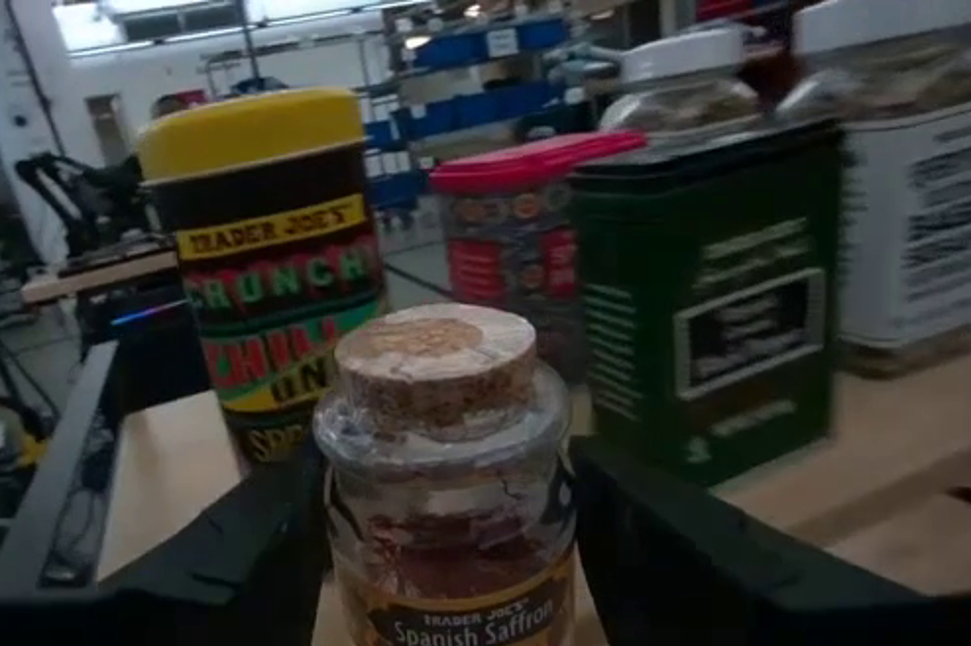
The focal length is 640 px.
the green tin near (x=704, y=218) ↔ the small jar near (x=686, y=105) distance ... 13.5 cm.
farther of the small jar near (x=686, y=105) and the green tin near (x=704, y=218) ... The small jar.
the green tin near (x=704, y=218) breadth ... 6.2 cm.
